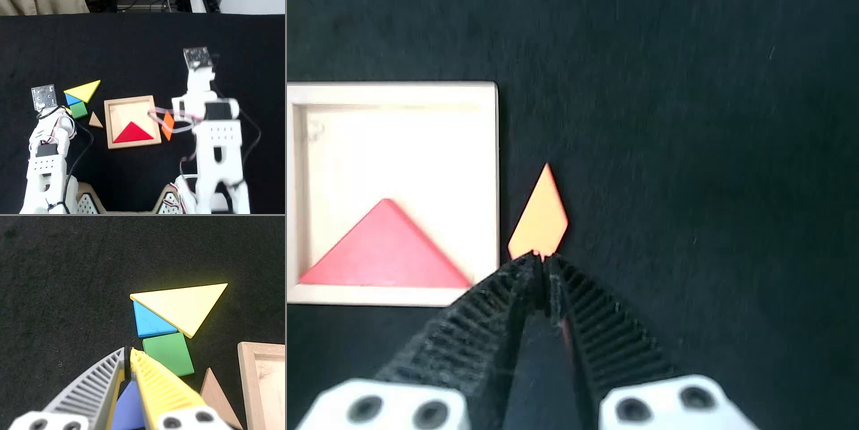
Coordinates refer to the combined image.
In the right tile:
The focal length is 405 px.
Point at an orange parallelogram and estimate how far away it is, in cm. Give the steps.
Position in the image: (540, 218)
Opposite edges: (525, 209), (566, 227)
Apparent size = sqrt((566 - 525)**2 + (227 - 209)**2) = 45 px
True size ~ 2.5 cm
Depth = focal length * true size / apparent size = 405 * 2.5 / 45 = 22.5 cm
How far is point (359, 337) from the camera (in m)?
0.233
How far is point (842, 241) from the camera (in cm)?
23.0
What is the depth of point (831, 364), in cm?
23.3
